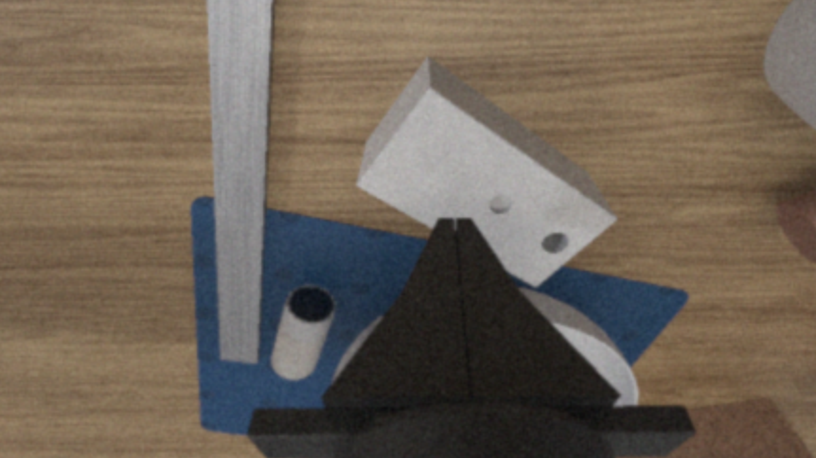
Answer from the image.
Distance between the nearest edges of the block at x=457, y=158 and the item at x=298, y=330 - 9 centimetres
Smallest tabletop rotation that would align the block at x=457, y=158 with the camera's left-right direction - 35°
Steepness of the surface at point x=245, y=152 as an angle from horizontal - 0°
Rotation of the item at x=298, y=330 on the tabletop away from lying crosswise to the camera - 72°
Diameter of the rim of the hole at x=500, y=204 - 1 centimetre
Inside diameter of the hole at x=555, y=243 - 1 centimetre
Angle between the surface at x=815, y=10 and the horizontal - 81°
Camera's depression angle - 52°
